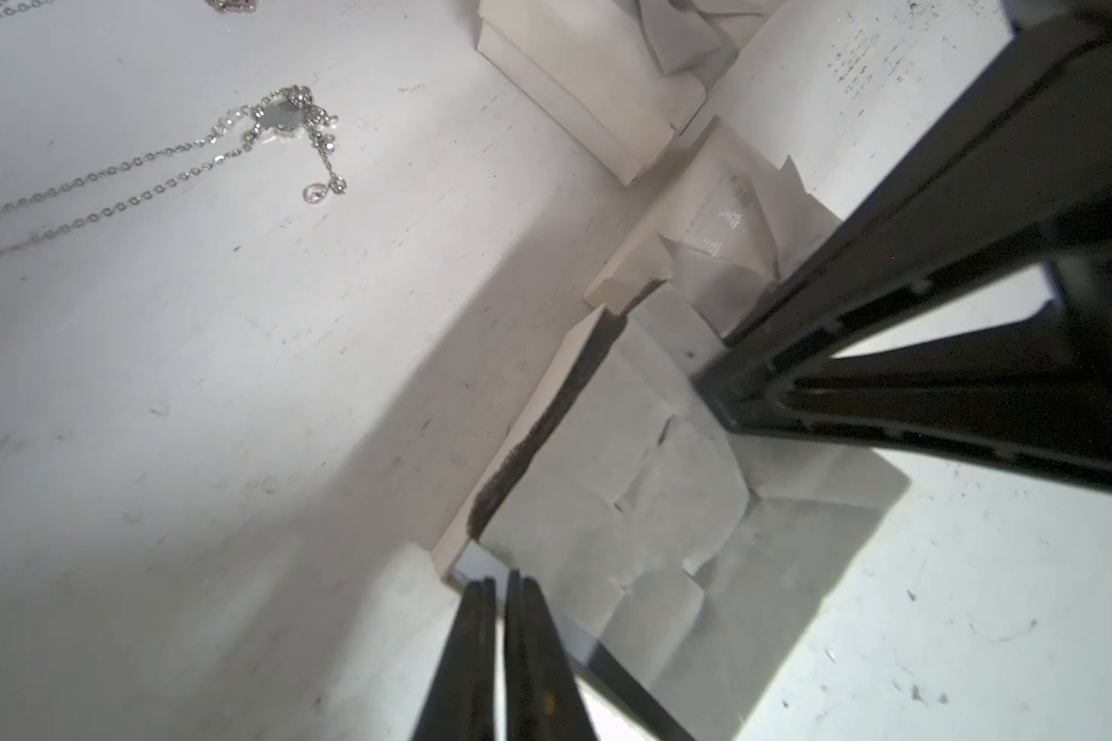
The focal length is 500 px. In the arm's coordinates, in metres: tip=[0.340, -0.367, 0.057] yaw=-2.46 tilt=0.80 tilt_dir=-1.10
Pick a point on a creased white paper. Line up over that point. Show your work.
Creased white paper: pixel (638, 499)
Where the gripper would land: (466, 569)
Error right in the image ≈ 0.029 m
Error up in the image ≈ 0.017 m
Image right, in the arm's axes = (cos(yaw), sin(yaw)) = (cos(-2.46), sin(-2.46)) = (-0.777, -0.630)
Image up, in the arm's axes = (-sin(yaw), cos(yaw)) = (0.630, -0.777)
Move = error right × image right + error up × image up = 0.029 × (-0.777, -0.630) + 0.017 × (0.630, -0.777) = (-0.012, -0.031) m
Goal = tip + move = (0.340, -0.367) + (-0.012, -0.031) = (0.328, -0.398) m
Length of the move = √((-0.012)² + (-0.031)²) = 0.033 m
Already lined up (within 0.02 m)? 0.033 ≥ 0.02, so no
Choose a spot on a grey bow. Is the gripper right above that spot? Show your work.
Grey bow: pixel (678, 28)
Where the gripper would land: (466, 569)
Error right in the image ≈ 0.052 m
Error up in the image ≈ 0.136 m
Image right, in the arm's axes = (cos(yaw), sin(yaw)) = (cos(-2.46), sin(-2.46)) = (-0.777, -0.630)
Image up, in the arm's axes = (-sin(yaw), cos(yaw)) = (0.630, -0.777)
Move = error right × image right + error up × image up = 0.052 × (-0.777, -0.630) + 0.136 × (0.630, -0.777) = (0.045, -0.138) m
Goal = tip + move = (0.340, -0.367) + (0.045, -0.138) = (0.385, -0.505) m
Length of the move = √(0.045² + (-0.138)²) = 0.145 m
Lined up (within 0.02 m)? 0.145 ≥ 0.02, so no
